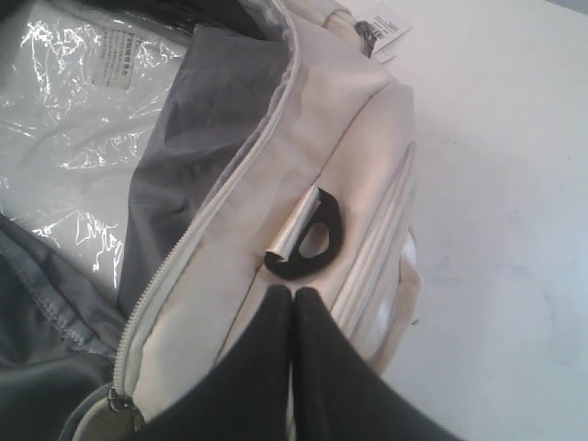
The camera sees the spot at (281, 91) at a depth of 0.234 m.
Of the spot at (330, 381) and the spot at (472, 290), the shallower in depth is the spot at (330, 381).
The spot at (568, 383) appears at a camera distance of 0.367 m.
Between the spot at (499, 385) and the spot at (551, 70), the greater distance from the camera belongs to the spot at (551, 70).
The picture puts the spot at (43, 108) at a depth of 0.364 m.
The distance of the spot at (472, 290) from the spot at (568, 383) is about 0.099 m.
